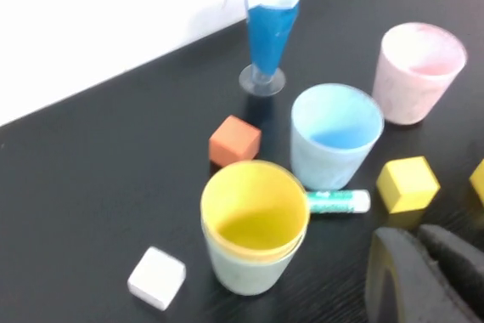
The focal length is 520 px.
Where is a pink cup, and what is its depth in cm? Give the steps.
Pixel: (422, 57)
Opposite edges: (381, 48), (442, 94)
Size in the image = sqrt((442 - 381)^2 + (94 - 48)^2) = 76 px
Actual size ≈ 7.7 cm
Depth = focal length * actual size / size in the image = 520 * 7.7 / 76 = 52.7 cm
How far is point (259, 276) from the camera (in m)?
0.396
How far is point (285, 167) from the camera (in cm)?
54.9
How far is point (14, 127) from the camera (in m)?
0.583
